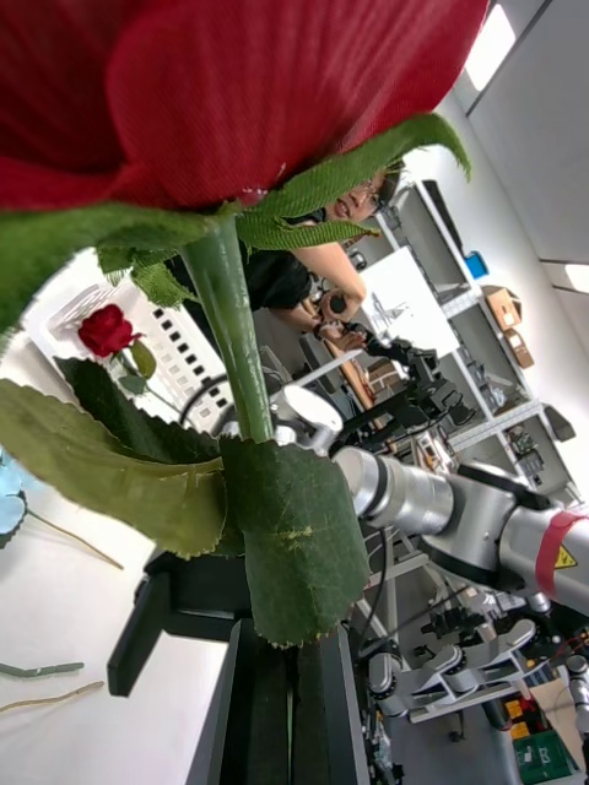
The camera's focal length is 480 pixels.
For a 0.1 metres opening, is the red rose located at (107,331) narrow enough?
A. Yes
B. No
A
